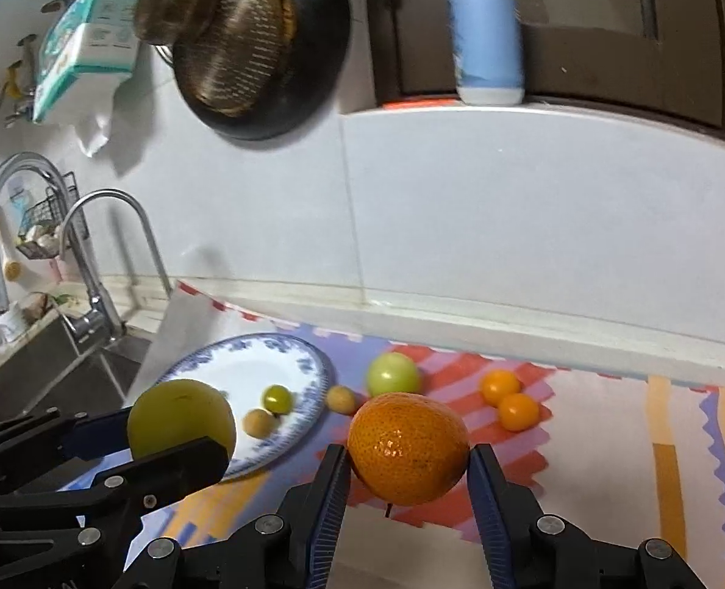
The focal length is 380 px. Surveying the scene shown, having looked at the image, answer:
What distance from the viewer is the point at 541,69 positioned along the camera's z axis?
0.28m

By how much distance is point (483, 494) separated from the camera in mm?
85

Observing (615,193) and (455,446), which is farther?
(615,193)

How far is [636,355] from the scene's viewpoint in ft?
0.92

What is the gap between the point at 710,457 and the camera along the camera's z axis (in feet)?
0.64

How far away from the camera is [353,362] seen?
390mm

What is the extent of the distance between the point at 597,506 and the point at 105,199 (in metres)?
0.83

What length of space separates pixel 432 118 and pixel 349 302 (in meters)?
0.22

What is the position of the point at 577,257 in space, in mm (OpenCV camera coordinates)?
(185, -39, 288)

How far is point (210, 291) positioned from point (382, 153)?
330mm

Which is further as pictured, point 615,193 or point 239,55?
point 239,55

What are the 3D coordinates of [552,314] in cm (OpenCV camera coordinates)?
(17.8, 1.5, 32.3)

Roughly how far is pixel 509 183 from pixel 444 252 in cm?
9.1

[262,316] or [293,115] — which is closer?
[293,115]

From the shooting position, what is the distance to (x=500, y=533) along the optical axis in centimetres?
6.8

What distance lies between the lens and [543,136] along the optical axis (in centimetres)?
25.7

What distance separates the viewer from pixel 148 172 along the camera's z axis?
0.48m
